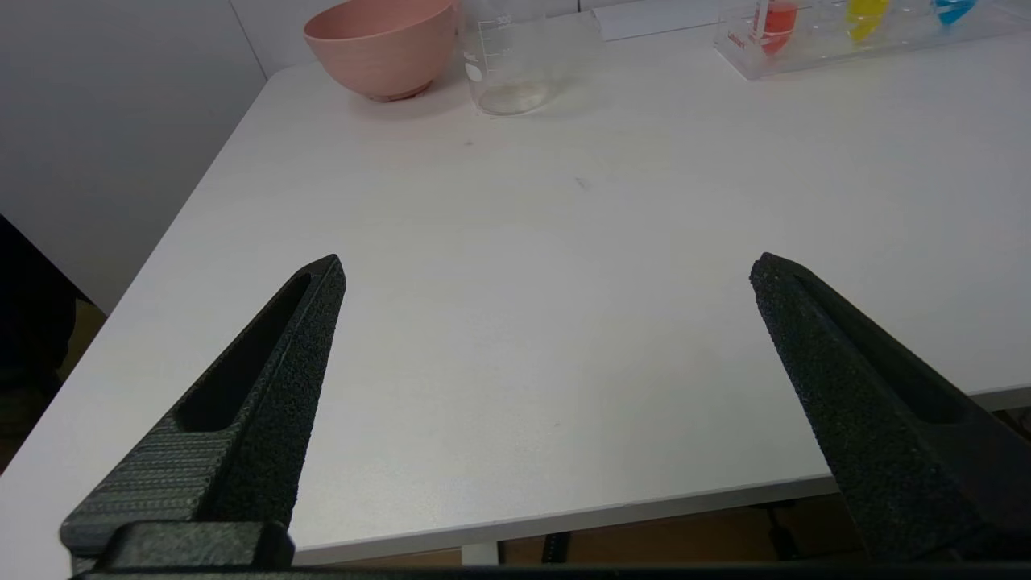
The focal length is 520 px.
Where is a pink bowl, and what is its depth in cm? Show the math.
Pixel: (381, 41)
Edges: (312, 50), (453, 50)
Size in the image = 453 − 312 = 141 px
Actual size ≈ 12.8 cm
Distance = focal length × actual size ÷ size in the image = 520 × 12.8 ÷ 141 = 47.2 cm
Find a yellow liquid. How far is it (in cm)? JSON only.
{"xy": [864, 26], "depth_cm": 41.4}
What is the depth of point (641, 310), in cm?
28.0
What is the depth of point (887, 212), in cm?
30.2
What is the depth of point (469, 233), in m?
0.348
